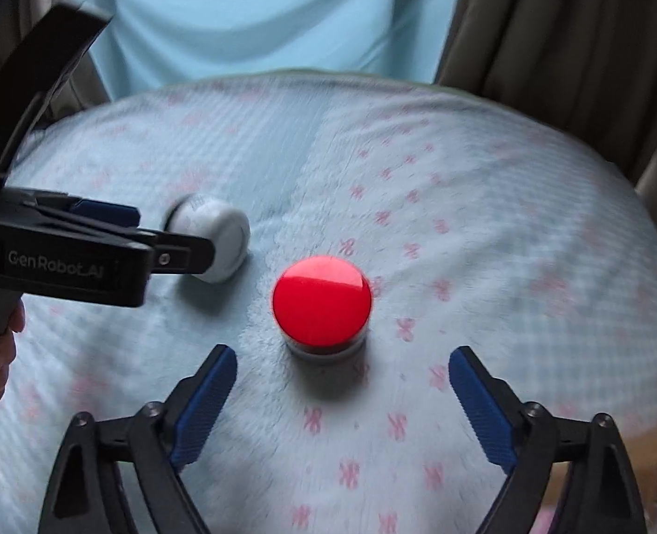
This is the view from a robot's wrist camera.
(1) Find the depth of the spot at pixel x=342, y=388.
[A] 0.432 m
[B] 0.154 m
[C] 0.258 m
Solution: B
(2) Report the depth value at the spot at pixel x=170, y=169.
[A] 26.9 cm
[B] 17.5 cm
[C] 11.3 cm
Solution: A
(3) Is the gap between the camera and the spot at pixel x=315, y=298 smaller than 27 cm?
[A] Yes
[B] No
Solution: A
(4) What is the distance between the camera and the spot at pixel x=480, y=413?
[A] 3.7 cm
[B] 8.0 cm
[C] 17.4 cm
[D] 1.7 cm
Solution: B
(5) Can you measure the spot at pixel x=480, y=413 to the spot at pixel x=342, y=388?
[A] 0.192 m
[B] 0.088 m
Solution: B
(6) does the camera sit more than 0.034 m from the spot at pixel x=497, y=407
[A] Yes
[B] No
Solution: A
